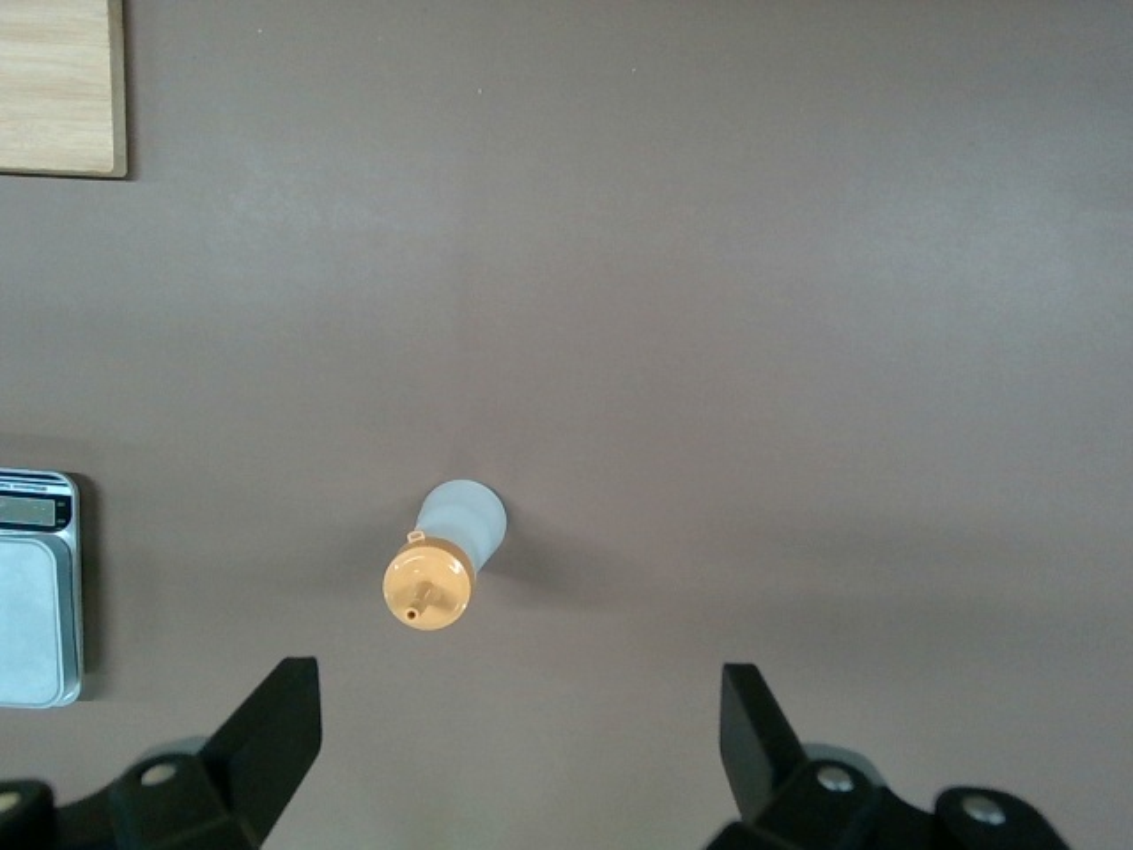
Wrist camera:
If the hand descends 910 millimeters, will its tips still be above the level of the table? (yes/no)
No
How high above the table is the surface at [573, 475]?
Roughly 0 millimeters
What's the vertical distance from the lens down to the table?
Roughly 549 millimeters
